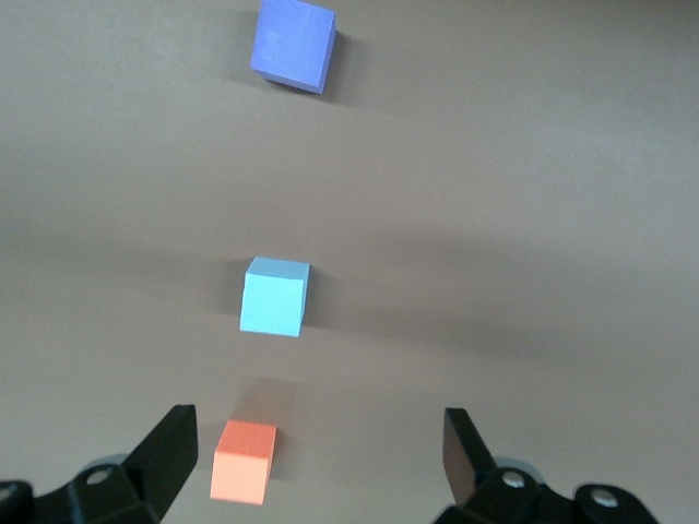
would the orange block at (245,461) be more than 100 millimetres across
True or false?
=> False
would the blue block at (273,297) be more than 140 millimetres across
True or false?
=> False
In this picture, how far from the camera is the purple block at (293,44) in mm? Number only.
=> 352
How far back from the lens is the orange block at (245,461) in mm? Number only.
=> 469
